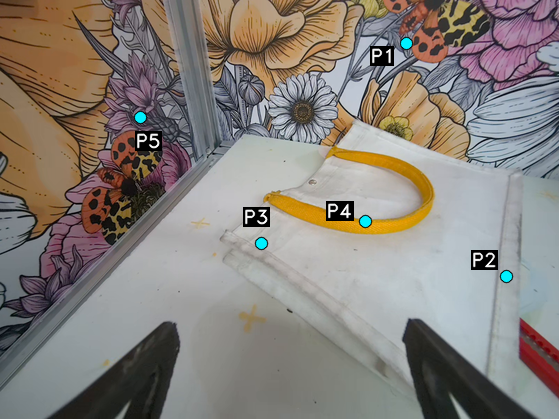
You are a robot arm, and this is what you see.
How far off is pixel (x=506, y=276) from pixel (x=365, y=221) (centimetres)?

approximately 15.6 cm

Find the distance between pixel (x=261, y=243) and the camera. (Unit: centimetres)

approximately 26.1 cm

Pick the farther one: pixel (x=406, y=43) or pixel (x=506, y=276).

pixel (x=406, y=43)

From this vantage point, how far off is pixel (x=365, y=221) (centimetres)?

approximately 22.5 cm

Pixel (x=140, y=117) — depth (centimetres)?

approximately 33.3 cm

